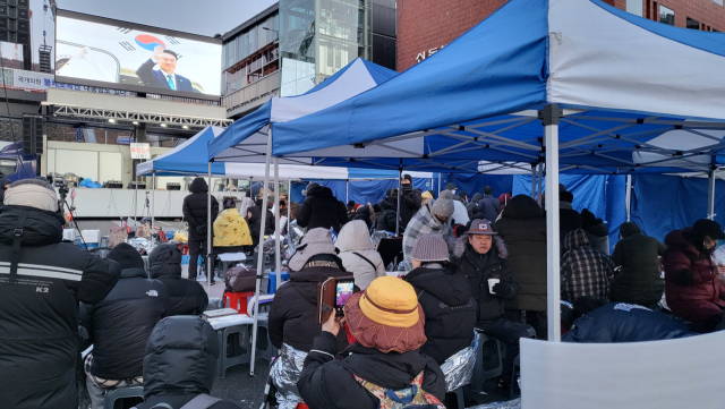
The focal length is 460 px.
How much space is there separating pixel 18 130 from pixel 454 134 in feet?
105

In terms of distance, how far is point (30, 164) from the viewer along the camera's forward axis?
2158cm

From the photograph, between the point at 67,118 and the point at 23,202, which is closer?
the point at 23,202

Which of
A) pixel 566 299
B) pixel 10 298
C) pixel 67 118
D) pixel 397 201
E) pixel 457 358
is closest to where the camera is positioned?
pixel 10 298

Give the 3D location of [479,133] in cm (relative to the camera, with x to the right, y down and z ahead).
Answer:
(90, -55, 349)

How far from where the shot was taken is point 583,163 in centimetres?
547

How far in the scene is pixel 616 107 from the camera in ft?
6.79

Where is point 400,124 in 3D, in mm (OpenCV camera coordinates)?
(234, -497, 2812)

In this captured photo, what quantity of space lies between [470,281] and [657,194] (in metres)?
7.52

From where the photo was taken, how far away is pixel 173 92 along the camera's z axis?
22.5 m

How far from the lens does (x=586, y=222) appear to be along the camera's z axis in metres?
5.12

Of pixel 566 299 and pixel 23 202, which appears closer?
pixel 23 202

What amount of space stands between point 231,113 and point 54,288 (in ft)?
108

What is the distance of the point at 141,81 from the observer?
71.2 ft

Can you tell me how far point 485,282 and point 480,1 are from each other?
1489 centimetres

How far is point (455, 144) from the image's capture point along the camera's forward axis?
15.5 ft

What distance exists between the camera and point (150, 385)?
5.34ft

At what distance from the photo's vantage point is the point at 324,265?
2818 mm

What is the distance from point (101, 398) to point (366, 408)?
2.11 meters

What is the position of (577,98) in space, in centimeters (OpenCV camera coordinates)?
(94, -47, 199)

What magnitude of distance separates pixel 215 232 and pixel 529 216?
548 cm

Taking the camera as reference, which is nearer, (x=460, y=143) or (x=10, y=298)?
(x=10, y=298)

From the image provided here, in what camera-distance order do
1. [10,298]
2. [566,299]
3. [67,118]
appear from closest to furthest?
1. [10,298]
2. [566,299]
3. [67,118]
